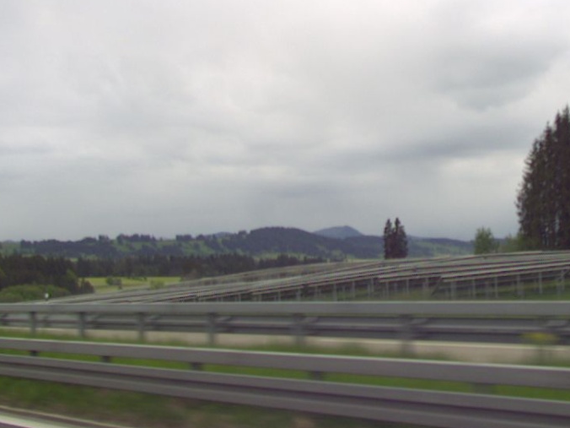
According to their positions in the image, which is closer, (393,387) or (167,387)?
(393,387)

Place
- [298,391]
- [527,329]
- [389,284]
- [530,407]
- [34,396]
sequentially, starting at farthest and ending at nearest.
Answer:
[389,284] > [34,396] > [527,329] > [298,391] > [530,407]

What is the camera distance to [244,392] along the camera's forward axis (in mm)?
8861

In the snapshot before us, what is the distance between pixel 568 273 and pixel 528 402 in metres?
58.6

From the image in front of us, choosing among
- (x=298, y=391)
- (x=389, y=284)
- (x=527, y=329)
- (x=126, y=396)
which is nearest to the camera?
(x=298, y=391)

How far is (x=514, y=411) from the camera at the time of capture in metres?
6.57

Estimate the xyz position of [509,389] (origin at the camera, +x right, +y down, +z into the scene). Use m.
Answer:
(2.17, 1.64, 7.86)

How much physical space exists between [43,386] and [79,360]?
2.46 feet

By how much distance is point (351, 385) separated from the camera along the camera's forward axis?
29.2ft

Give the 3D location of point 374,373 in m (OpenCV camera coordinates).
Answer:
(0.86, 1.47, 7.84)

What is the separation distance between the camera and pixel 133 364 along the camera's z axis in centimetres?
1218

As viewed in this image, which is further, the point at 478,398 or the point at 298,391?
the point at 298,391

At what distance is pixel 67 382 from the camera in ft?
37.4

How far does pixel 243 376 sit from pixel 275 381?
0.48 m

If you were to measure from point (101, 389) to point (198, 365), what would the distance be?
1.93 meters

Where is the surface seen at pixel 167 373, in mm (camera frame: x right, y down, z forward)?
(-1344, 1793, 9707)

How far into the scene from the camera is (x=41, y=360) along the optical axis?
12.0 m

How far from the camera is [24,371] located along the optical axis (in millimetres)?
12284

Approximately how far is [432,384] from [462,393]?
58 cm

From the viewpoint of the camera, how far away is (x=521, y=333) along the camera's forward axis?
9843 millimetres

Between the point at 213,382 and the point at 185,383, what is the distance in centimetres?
50

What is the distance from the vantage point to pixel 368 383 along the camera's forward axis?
8.84 metres
